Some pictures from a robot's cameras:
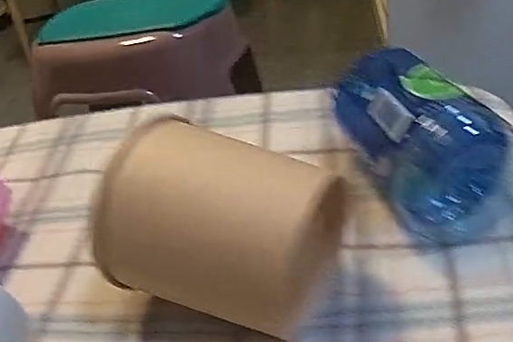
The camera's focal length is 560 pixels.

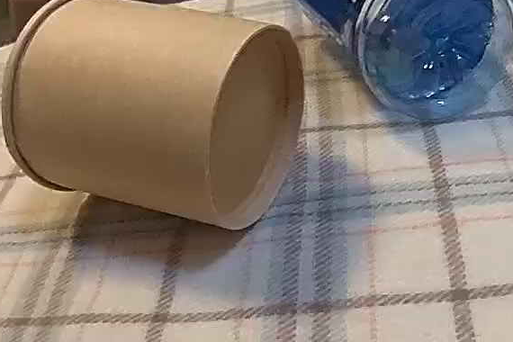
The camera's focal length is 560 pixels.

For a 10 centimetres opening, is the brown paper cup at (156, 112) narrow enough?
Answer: Yes.
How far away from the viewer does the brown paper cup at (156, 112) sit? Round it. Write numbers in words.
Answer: Seventeen centimetres.
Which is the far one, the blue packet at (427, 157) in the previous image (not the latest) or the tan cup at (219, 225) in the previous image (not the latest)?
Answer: The blue packet.
